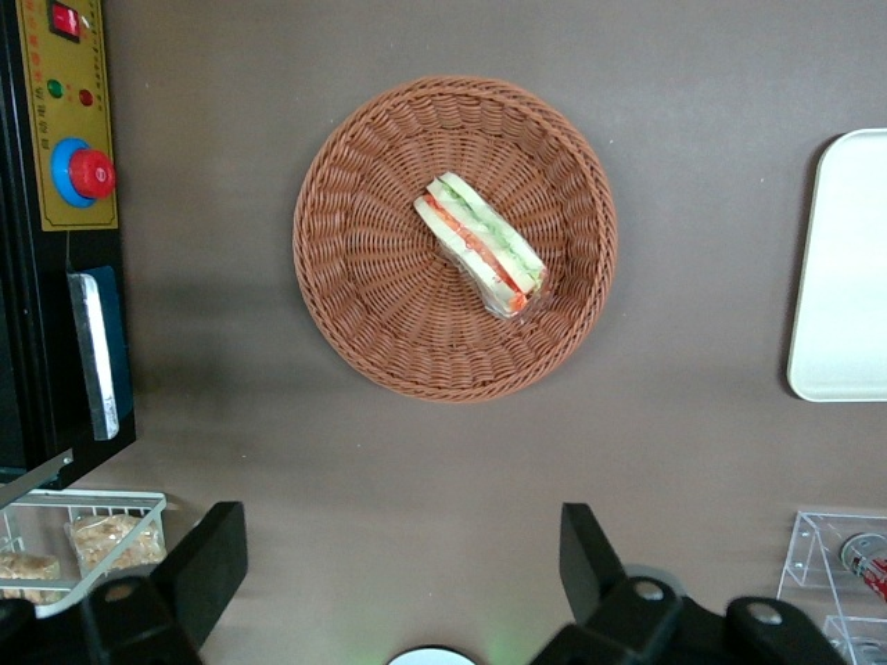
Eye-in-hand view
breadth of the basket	29 centimetres.
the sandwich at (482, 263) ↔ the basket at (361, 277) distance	15 centimetres.
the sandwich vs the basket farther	The basket.
